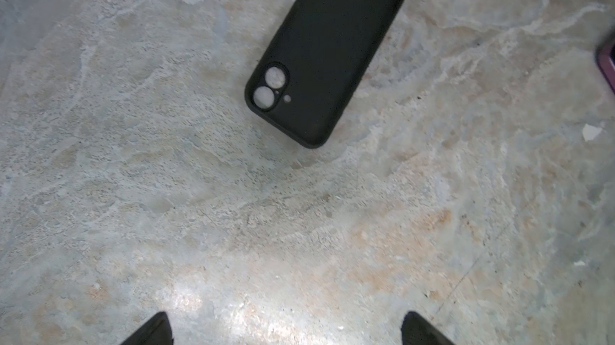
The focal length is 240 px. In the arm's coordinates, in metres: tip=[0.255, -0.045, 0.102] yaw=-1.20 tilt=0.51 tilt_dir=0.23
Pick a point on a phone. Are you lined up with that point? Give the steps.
Phone: at (307, 75)
Where the gripper would land: (272, 260)
Offset right in the picture ≈ 0.027 m
Offset up in the picture ≈ 0.140 m
Picture right, in the arm's axes = (cos(yaw), sin(yaw)) = (cos(-1.20), sin(-1.20)) = (0.362, -0.932)
Picture up, in the arm's axes = (-sin(yaw), cos(yaw)) = (0.932, 0.362)
Move = offset right × picture right + offset up × picture up = 0.027 × (0.362, -0.932) + 0.140 × (0.932, 0.362) = (0.140, 0.026) m
New position = tip + move = (0.255, -0.045) + (0.140, 0.026) = (0.395, -0.019) m
Length of the move = √(0.140² + 0.026²) = 0.142 m
Lined up (within 0.02 m)? 0.142 ≥ 0.02, so no
